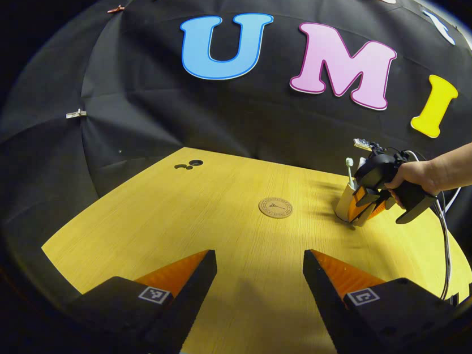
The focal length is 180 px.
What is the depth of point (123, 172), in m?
0.603
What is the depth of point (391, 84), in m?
0.446
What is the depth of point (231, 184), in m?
0.539
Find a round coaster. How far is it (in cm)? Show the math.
Position in the image: (276, 207)
Opposite edges: (258, 204), (291, 210)
Apparent size = sqrt((291 - 258)^2 + (210 - 204)^2) = 34 px
Physical size: about 8.9 cm
Depth = focal length * physical size / apparent size = 180 * 8.9 / 34 = 47.1 cm
